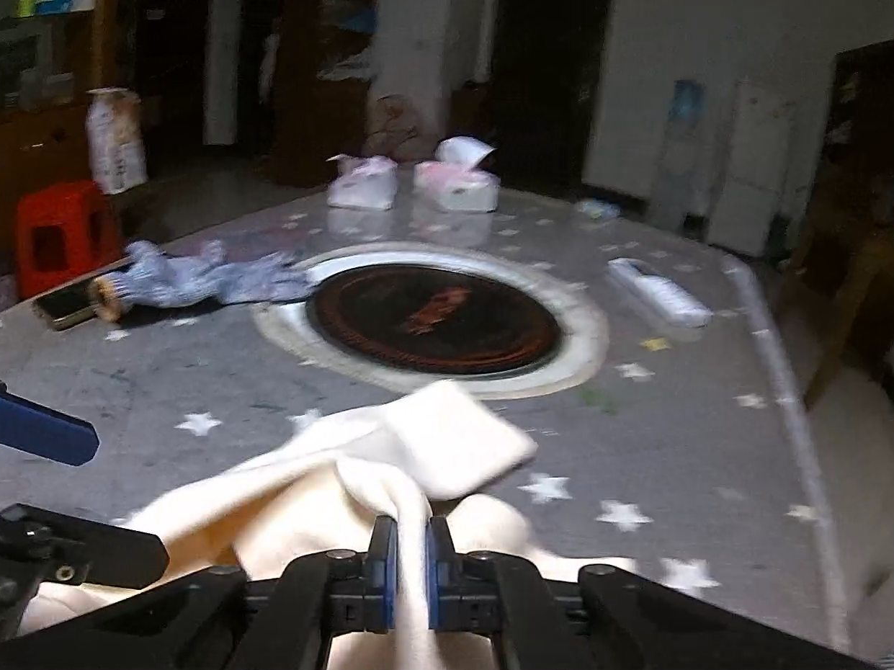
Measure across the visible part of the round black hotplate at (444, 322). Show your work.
True span ≈ 22.4 cm
Edge pixels: (310, 299), (560, 342)
Span in pixels = √((560 − 310)² + (342 − 299)²) = 254 px
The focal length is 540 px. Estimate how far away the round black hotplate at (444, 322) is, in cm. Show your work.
Depth = focal length × true span ÷ span in pixels = 540 × 22.4 ÷ 254 = 47.6 cm
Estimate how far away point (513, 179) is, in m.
4.362
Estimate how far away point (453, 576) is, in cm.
9.9
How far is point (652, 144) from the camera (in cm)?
387.7
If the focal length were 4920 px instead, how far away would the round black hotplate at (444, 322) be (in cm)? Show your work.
Depth = focal length × true span ÷ span in pixels = 4920 × 22.4 ÷ 254 = 433.9 cm
